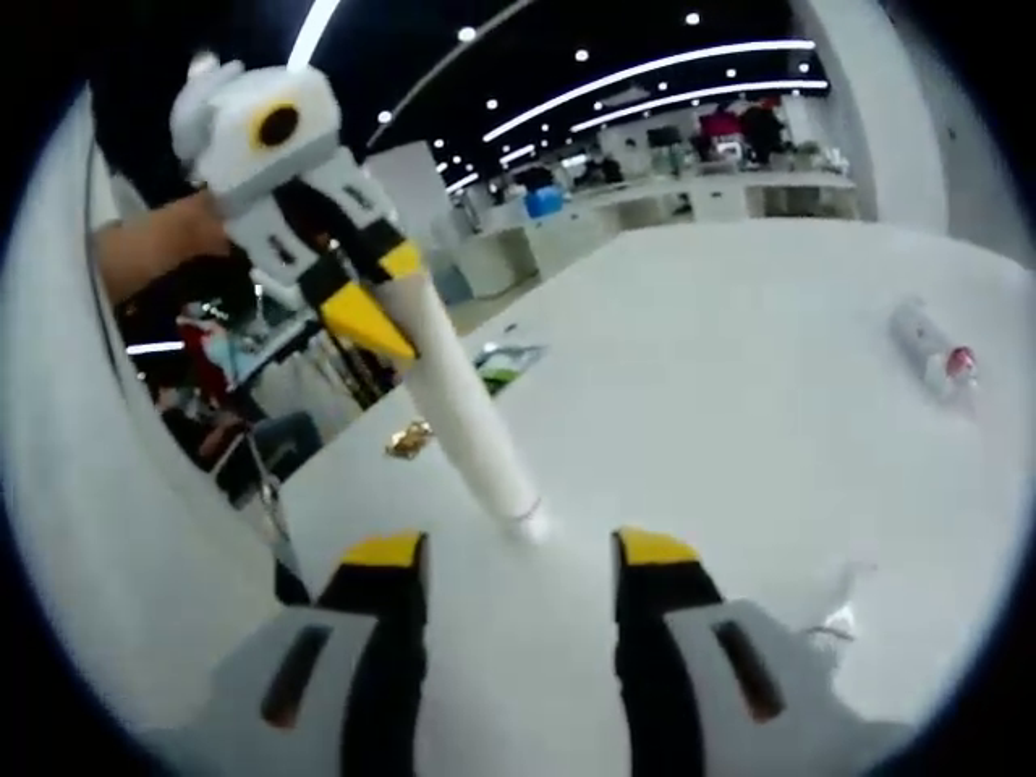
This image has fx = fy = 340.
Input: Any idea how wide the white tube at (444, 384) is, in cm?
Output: 3.6
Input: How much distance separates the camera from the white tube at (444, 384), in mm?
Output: 158
